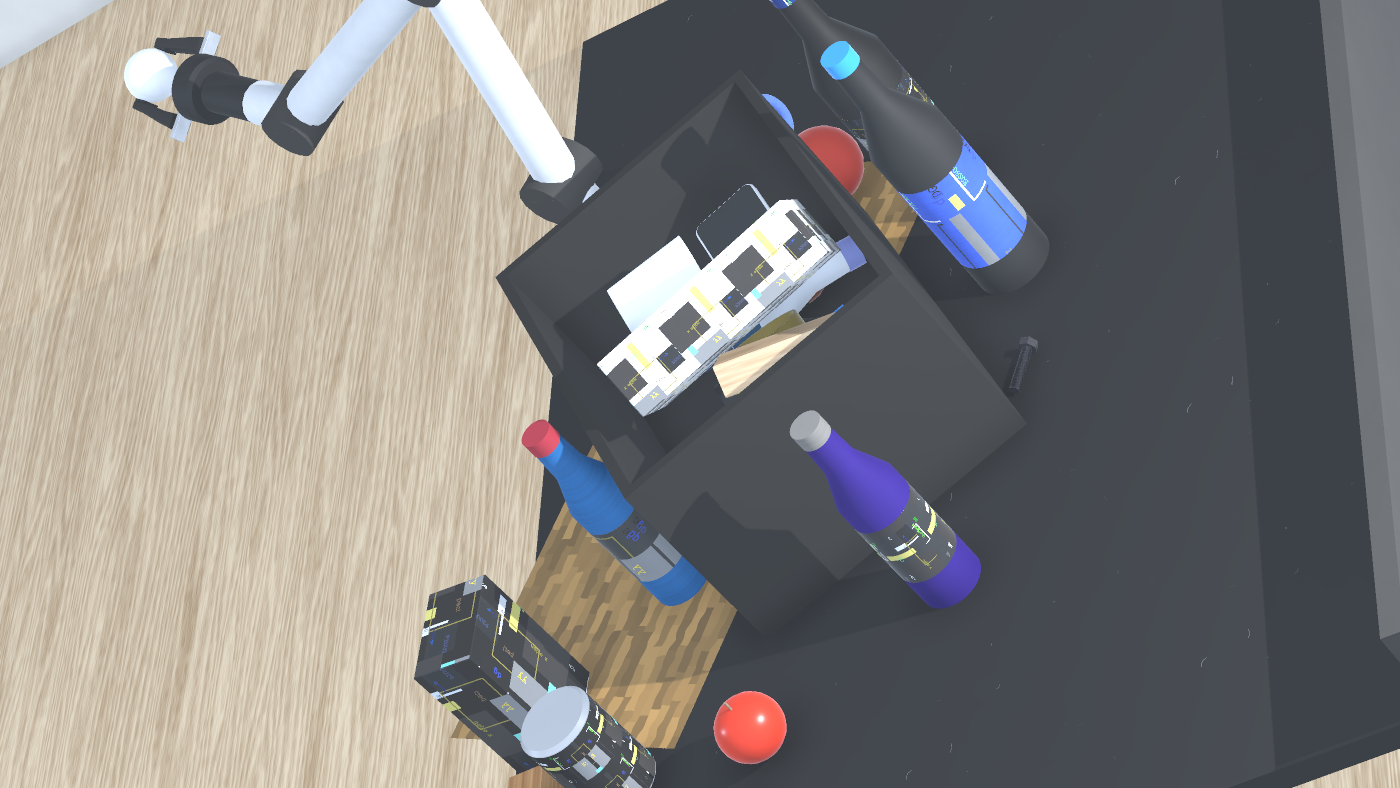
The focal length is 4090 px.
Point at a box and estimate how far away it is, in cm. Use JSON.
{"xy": [490, 663], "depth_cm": 362.3}
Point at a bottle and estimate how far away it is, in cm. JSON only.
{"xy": [891, 516], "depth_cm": 344.8}
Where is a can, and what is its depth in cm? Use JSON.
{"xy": [584, 743], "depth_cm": 354.7}
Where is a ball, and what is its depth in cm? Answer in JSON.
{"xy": [150, 75], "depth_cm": 426.4}
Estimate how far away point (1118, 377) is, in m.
3.575
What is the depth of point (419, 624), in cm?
556.8
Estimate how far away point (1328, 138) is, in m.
3.604
